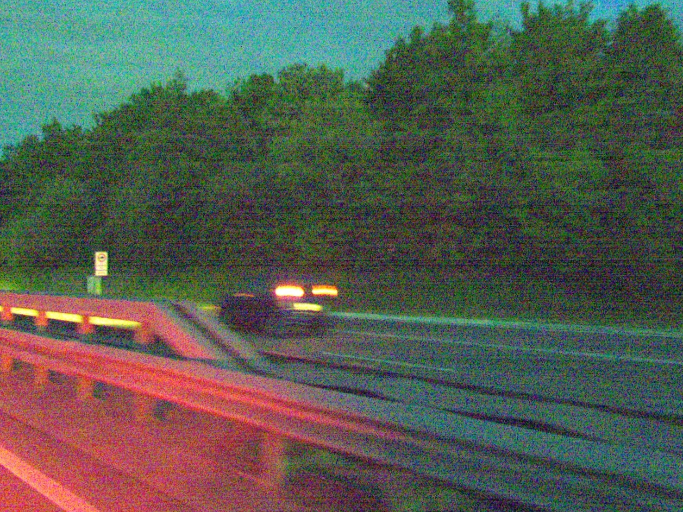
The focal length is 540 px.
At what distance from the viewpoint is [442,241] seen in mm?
23389

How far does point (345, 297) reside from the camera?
12289 mm

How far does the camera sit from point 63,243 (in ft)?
164

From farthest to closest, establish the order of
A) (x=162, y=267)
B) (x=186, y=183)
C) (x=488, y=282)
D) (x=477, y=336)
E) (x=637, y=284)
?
(x=162, y=267) > (x=186, y=183) > (x=488, y=282) > (x=637, y=284) > (x=477, y=336)

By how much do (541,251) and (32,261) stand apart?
4949cm

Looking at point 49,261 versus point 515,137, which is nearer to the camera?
point 515,137

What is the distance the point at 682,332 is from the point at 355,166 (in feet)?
49.2

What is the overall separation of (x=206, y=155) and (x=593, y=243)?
904 inches

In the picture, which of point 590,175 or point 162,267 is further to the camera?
point 162,267

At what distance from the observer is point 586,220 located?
19.3 metres

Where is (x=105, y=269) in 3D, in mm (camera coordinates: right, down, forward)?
(-16537, 918, 38705)

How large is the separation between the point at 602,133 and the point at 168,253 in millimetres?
26132

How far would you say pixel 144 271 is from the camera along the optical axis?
39.6 m

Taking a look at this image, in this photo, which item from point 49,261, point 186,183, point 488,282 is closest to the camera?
point 488,282

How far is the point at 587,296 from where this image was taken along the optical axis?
62.9 feet

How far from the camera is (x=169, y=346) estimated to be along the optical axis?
11.2m

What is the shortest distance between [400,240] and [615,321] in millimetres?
9752

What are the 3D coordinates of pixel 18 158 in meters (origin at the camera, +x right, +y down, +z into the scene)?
(-40.89, -12.10, 70.19)

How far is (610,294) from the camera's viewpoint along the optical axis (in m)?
19.0

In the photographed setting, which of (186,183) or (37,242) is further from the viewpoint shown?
(37,242)

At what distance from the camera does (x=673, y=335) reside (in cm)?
1424

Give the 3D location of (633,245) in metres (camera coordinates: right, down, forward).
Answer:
(9.75, -0.36, 17.75)

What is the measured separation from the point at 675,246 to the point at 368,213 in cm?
1648
